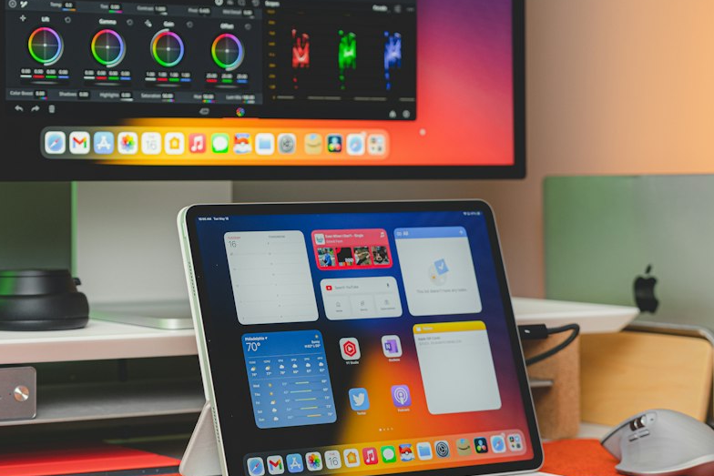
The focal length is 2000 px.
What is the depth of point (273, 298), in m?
1.409
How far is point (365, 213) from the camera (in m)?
1.474
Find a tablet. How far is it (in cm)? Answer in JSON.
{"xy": [357, 344], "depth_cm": 142.2}
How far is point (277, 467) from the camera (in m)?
1.351
